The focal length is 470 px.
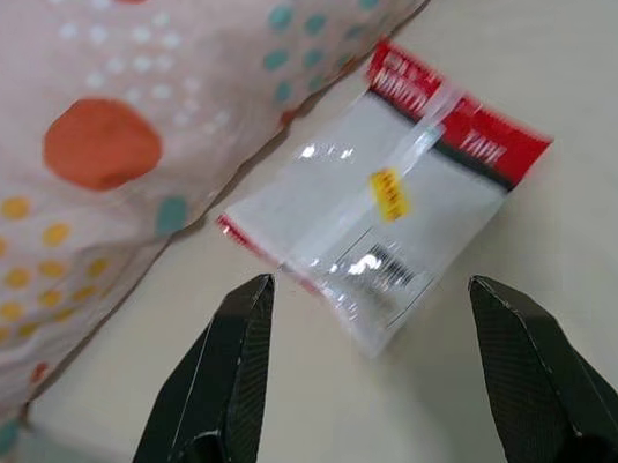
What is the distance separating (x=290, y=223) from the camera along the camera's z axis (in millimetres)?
305

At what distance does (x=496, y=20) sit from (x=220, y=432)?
0.32 meters

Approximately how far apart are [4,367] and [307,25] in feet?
0.94

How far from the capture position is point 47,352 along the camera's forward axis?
0.33 metres

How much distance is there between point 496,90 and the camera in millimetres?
285

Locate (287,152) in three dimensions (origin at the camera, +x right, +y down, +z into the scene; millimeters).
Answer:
(-15, -55, 327)

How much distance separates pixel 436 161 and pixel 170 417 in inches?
9.86

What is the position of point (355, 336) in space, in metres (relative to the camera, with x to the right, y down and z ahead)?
(0.027, 0.060, 0.268)

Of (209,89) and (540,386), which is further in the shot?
(209,89)

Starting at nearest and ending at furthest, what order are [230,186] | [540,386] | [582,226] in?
[540,386] → [582,226] → [230,186]

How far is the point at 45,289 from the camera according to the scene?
288 millimetres

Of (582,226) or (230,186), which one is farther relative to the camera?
(230,186)

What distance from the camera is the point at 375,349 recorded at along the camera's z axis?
26.2 cm

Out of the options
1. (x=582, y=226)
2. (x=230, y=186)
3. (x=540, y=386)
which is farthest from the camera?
(x=230, y=186)

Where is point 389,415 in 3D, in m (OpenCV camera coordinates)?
(0.044, 0.099, 0.250)

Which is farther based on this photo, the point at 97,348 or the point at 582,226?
the point at 97,348

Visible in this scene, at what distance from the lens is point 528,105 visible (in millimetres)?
276

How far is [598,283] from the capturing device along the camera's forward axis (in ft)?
0.78

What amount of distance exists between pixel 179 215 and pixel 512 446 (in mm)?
262

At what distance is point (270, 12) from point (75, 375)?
0.900 feet

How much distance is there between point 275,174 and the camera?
1.058 ft

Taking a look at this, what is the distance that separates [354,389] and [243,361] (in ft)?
0.64

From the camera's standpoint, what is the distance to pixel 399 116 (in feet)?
1.00
